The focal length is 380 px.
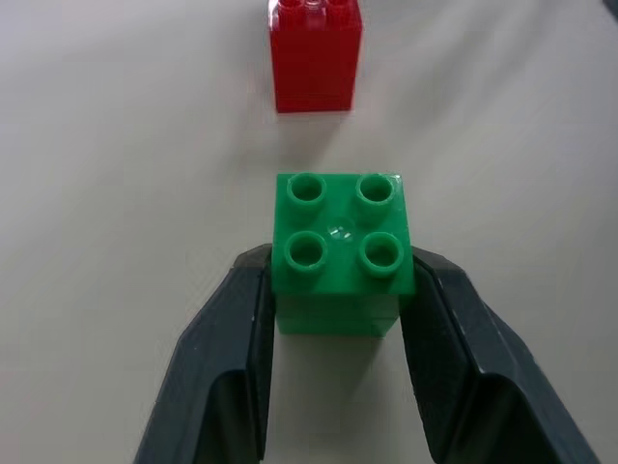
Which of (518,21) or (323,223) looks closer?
(323,223)

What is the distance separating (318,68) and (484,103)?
70 mm

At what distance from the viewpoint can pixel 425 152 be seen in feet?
0.467

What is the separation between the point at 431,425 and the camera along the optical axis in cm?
7.3

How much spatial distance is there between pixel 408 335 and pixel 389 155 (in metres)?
0.077

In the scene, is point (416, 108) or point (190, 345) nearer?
point (190, 345)

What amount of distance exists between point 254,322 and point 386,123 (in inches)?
4.37

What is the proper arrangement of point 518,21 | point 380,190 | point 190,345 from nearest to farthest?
point 190,345, point 380,190, point 518,21

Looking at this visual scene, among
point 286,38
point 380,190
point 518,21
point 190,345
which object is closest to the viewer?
point 190,345

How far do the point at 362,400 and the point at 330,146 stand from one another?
0.303ft

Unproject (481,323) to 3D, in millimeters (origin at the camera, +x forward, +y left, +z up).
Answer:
(64, -29, -15)

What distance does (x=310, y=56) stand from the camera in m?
0.135

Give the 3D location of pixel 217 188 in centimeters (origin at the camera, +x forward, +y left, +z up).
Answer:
(13.7, 3.3, 1.6)

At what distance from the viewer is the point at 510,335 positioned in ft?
0.207

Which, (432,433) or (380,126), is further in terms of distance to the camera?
(380,126)

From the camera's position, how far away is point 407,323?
8.7 cm

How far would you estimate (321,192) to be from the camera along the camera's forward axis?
0.087 m

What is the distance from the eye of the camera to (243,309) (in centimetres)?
6.8

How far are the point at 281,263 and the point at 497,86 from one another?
0.134 m

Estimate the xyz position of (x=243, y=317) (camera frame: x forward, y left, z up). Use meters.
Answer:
(0.066, 0.011, -0.015)

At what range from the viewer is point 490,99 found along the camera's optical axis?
15.4 centimetres

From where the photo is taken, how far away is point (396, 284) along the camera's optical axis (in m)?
0.077
